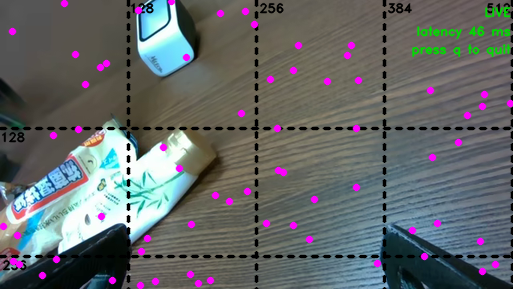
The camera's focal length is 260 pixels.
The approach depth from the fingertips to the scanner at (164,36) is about 37.7 cm.
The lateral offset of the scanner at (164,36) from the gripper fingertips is 14.7 cm to the left.
